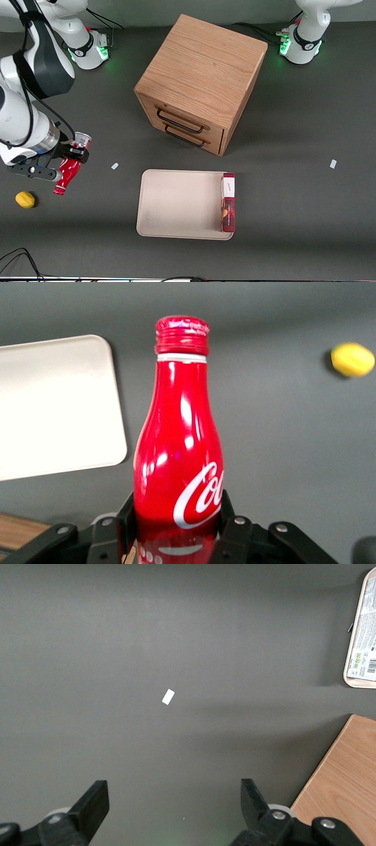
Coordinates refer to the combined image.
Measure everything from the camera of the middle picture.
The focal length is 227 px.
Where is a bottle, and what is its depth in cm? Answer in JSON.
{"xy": [178, 458], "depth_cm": 10.4}
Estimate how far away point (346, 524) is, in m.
0.520
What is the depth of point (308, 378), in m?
0.485
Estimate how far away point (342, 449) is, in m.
0.502
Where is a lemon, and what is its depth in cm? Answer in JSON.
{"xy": [352, 359], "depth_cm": 43.6}
